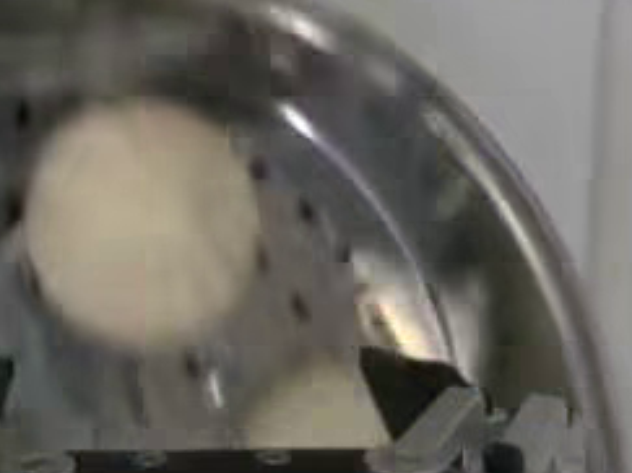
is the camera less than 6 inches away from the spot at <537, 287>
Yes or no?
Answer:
No
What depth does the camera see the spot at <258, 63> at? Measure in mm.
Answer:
Somewhere near 258 millimeters.
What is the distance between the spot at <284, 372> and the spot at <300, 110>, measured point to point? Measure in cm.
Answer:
About 8.7 centimeters apart.
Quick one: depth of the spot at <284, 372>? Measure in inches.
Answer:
Somewhere near 11.5 inches.
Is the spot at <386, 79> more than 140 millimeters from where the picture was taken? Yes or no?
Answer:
Yes
